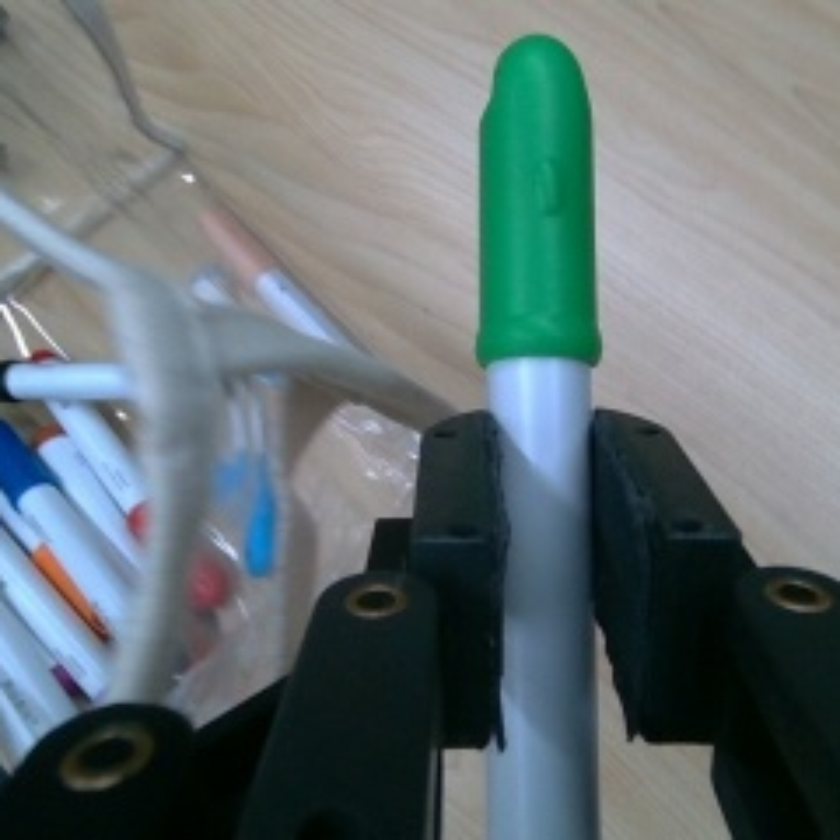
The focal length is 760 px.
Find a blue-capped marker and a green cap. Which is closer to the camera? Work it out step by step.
Blue-capped marker: pixel (19, 474), depth ≈ 29.3 cm
Green cap: pixel (540, 323), depth ≈ 10.7 cm
Depths: 10.7 < 29.3
Closer to the camera: green cap
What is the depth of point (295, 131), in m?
0.352
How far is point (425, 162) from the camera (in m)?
0.338
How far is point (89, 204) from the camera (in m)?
0.354
